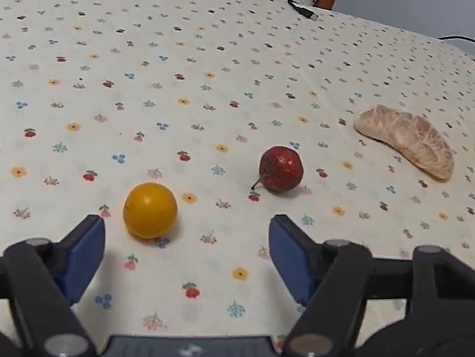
**camera fixed. does the small round orange fruit located at (152,209) move left or right to get centred horizontally?**
right

**Does the small round orange fruit located at (152,209) have a width larger than 2 inches? Write 1 for yes and 0 for no.**
0

**Do you think the red fruit located at (279,163) is narrow enough for the gripper fingers if they open to 2 inches? Write 1 for yes and 0 for no.**
1

**If the robot picked up the red fruit located at (279,163), would it need to carry it left or right to reach the small round orange fruit located at (152,209)?**
left

